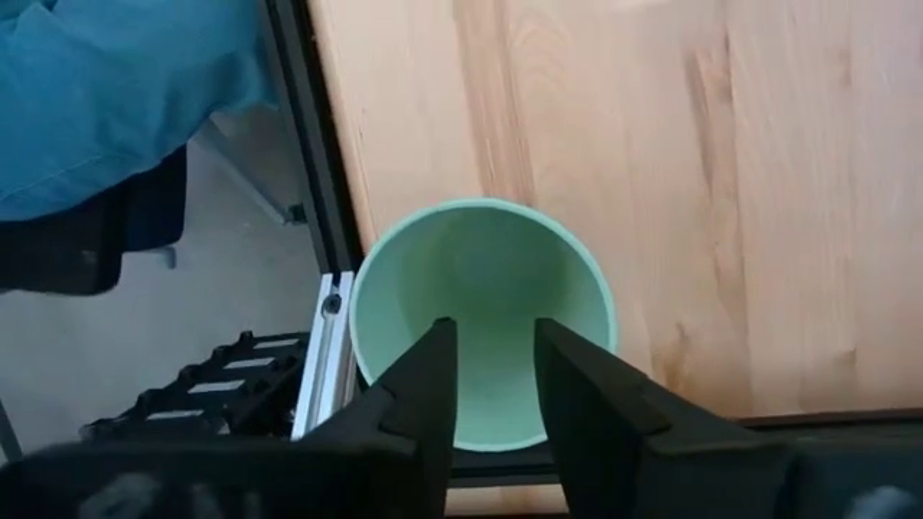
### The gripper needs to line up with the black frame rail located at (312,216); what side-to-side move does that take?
93 millimetres left

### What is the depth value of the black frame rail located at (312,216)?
about 261 millimetres

